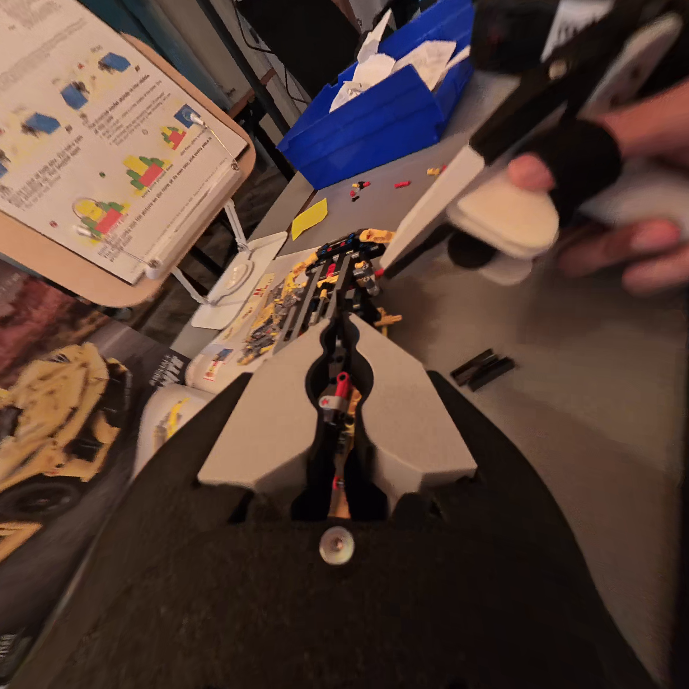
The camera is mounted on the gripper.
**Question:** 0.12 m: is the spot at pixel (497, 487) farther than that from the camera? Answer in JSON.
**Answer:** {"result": false}

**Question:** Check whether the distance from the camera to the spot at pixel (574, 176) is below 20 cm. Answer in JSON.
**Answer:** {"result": true}

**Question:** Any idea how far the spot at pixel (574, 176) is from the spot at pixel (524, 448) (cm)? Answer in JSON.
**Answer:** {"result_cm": 13.5}

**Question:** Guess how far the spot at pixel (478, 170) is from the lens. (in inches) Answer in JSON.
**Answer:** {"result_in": 5.0}

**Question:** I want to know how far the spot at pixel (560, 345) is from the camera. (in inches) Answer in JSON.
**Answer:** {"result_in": 7.1}

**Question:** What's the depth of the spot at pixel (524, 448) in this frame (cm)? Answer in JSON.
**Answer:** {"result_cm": 16.3}

